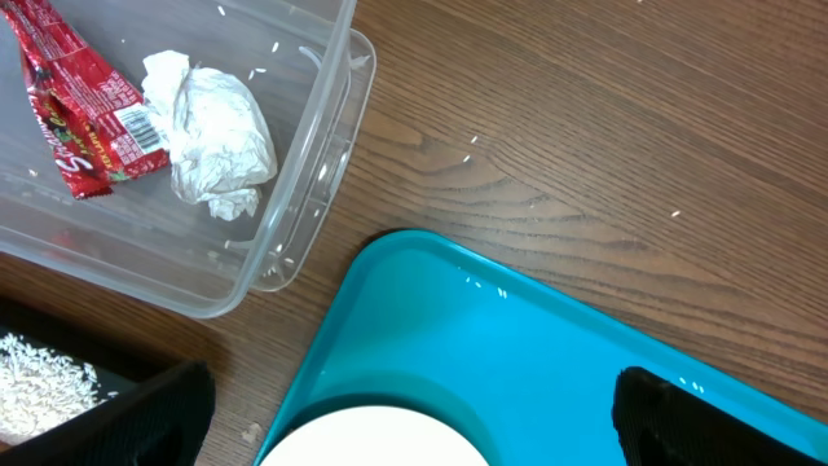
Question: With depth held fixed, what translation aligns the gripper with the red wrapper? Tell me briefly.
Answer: Move 18.5 cm to the left and 3.0 cm up.

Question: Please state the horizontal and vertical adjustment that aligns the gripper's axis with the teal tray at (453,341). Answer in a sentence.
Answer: The gripper should go 2.8 cm to the right and 13.2 cm down.

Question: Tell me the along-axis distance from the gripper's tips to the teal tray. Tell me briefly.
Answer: 17.0 cm forward.

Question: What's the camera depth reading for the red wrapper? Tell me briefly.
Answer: Looks like 23.8 cm.

